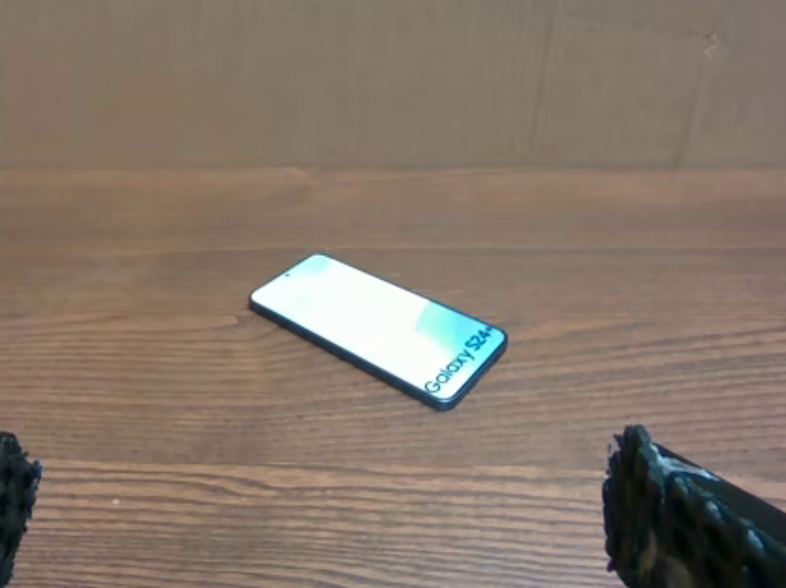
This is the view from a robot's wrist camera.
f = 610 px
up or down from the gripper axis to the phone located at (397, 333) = Down.
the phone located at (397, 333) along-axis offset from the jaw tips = 24.7 centimetres.
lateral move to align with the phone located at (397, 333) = 4.4 centimetres right.
